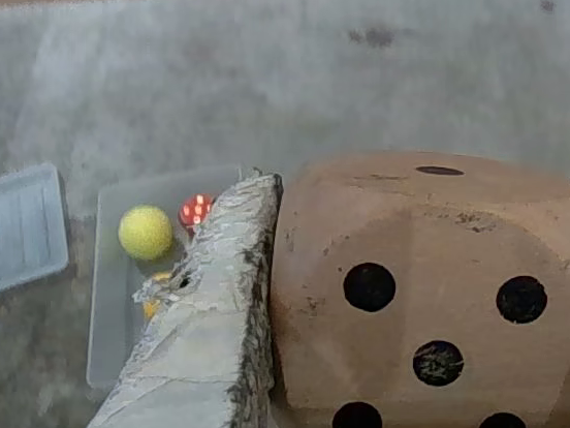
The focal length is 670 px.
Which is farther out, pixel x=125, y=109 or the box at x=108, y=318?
pixel x=125, y=109
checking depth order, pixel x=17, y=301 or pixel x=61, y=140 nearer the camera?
pixel x=17, y=301
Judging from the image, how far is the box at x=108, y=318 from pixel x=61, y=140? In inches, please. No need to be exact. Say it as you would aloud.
thirteen inches
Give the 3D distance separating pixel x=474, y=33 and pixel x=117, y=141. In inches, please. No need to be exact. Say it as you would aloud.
twenty-two inches
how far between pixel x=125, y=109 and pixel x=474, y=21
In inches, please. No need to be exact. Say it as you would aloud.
twenty-two inches
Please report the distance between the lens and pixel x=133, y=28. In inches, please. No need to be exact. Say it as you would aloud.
forty-five inches
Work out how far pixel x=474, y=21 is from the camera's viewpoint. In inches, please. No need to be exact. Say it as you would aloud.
forty-one inches
